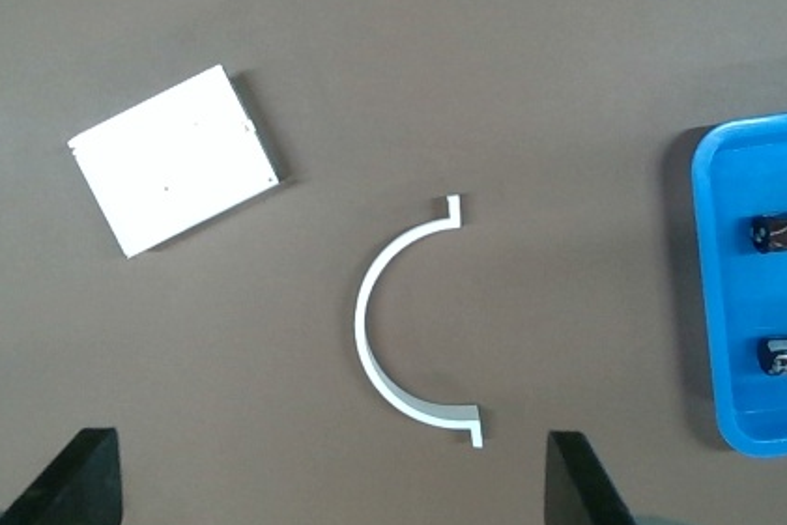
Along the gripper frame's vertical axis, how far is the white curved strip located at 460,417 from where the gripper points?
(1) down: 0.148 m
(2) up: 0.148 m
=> (1) down: 0.148 m
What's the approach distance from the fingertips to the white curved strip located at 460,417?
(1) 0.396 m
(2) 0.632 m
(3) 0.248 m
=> (1) 0.396 m
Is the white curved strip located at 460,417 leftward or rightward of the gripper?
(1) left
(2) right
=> (2) right
